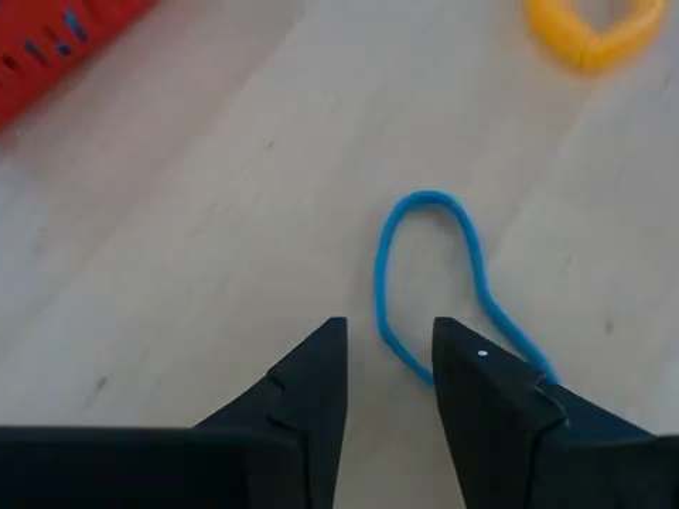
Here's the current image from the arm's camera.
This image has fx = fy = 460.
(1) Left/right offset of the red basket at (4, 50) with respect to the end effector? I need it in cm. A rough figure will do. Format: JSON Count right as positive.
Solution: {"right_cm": -10}
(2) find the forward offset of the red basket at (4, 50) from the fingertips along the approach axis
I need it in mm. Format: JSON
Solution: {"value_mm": 39}
